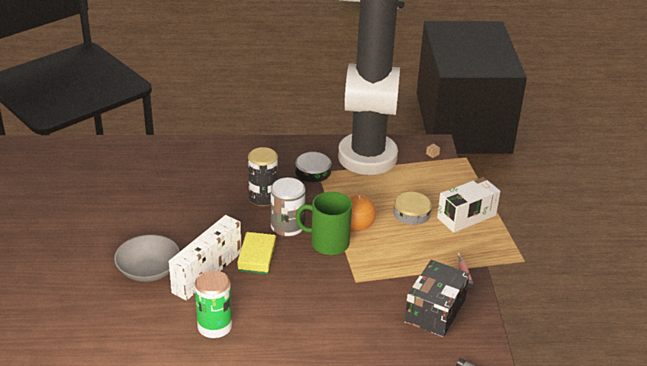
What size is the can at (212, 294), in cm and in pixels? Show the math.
Physical size: about 13.0 cm
Edge pixels: (211, 270), (215, 337)
Size in pixels = sqrt((215 - 211)^2 + (337 - 270)^2) = 67 px
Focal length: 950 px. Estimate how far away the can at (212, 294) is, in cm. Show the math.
Depth = focal length * physical size / size in pixels = 950 * 13.0 / 67 = 184.3 cm
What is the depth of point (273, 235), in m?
2.037
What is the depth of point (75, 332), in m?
1.829
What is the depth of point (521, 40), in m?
4.547
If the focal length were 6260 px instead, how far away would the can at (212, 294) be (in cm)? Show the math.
Depth = focal length * physical size / size in pixels = 6260 * 13.0 / 67 = 1214.6 cm
